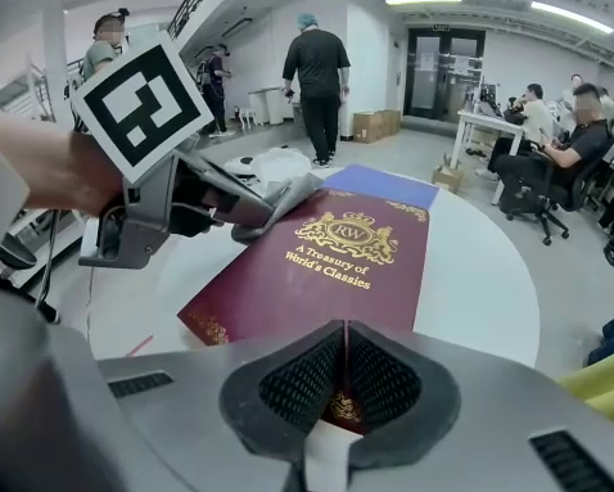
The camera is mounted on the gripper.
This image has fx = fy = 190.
Quick one: depth of the spot at pixel (271, 201)? I need it in cm. 22.5 centimetres
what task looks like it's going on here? Handling a book on a table
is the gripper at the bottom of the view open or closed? Looks closed
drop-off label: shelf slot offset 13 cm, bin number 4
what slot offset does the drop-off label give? The label gives a shelf slot offset of 13 cm.
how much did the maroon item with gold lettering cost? Can't tell from the photo
